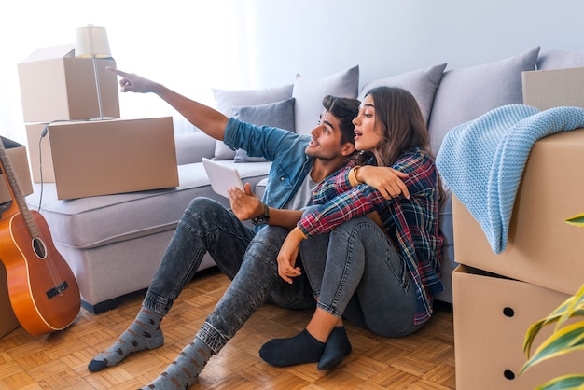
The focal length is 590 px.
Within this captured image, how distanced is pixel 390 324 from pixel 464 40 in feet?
4.84

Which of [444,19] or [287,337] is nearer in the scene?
[287,337]

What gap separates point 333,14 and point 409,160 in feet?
5.94

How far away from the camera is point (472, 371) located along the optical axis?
1182mm

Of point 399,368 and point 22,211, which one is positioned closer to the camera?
point 399,368

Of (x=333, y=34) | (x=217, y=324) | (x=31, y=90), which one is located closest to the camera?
(x=217, y=324)

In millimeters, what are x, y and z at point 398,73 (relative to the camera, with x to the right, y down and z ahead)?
(518, -590, 2846)

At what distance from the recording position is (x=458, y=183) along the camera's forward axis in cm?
108

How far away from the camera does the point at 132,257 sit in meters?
2.10

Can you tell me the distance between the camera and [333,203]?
1478 mm

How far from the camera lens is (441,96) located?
89.9 inches

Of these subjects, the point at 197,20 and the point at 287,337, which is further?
the point at 197,20

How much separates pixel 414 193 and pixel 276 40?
2222 mm

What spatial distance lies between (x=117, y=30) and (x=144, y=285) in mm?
1664

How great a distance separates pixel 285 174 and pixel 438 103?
817mm

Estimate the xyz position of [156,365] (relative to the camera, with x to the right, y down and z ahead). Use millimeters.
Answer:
(-373, 468, 1613)

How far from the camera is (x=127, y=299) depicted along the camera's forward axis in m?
2.18

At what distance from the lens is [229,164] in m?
2.67

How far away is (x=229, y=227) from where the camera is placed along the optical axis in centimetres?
172

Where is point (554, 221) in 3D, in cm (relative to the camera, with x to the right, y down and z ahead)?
(44, 4, 99)

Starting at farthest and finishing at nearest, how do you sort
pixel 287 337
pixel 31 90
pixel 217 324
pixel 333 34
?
pixel 333 34, pixel 31 90, pixel 287 337, pixel 217 324

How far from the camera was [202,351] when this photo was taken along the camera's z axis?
1422 mm

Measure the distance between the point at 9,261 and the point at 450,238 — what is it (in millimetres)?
1323
